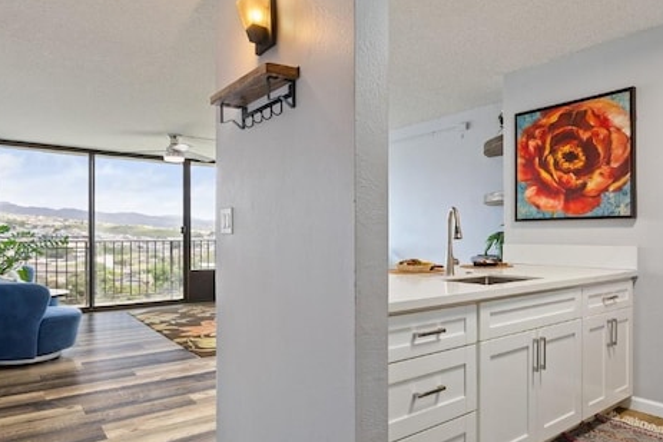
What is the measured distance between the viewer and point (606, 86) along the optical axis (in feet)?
9.37

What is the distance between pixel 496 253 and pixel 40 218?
5.90 metres

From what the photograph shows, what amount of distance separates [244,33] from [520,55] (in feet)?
6.59

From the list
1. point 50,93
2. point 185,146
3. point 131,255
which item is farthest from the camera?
point 131,255

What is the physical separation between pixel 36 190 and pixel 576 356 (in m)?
6.71

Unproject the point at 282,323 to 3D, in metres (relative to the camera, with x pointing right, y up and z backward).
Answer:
(-0.17, -0.37, -1.63)

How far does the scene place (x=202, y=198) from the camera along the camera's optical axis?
24.9 feet

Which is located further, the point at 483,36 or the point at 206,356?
the point at 206,356

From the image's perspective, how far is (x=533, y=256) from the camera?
3217mm

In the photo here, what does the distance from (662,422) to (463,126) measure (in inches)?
116

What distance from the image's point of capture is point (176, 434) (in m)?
2.48

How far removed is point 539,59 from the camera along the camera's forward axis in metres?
3.12

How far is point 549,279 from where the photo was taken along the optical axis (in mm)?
2188

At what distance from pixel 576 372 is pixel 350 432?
153 cm

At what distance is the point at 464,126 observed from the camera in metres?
4.52

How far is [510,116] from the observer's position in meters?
3.41

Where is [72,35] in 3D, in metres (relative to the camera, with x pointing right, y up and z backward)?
(-1.55, 1.11, -2.86)

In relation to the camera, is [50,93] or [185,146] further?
[185,146]

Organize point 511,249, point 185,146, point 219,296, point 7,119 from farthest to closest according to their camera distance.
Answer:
point 185,146, point 7,119, point 511,249, point 219,296

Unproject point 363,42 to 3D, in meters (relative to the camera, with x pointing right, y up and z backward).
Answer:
(0.09, 0.51, -1.32)

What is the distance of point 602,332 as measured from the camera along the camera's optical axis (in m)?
2.44

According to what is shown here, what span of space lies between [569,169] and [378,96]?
7.10ft

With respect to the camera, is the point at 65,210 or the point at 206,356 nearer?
the point at 206,356
